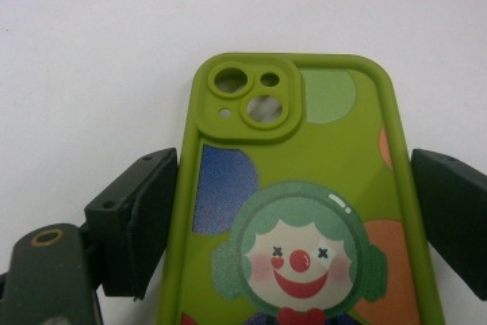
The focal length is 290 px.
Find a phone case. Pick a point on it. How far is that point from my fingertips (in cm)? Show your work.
Where the fingertips would meet: pixel (288, 167), depth ≈ 11.2 cm
Phone case: pixel (296, 245), depth ≈ 7.7 cm
Ahead = object depth - fingertip depth = 7.7 - 11.2 = -3.5 cm
Right of the fingertips ≈ -0.1 cm
Down from the fingertips ≈ 2.0 cm
Straight-line distance = √(ahead² + right² + down²) = √((-3.5)² + (-0.1)² + 2.0²) = 4.0 cm
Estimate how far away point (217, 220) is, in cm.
8.0
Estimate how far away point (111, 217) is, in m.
0.060
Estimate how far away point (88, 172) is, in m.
0.111
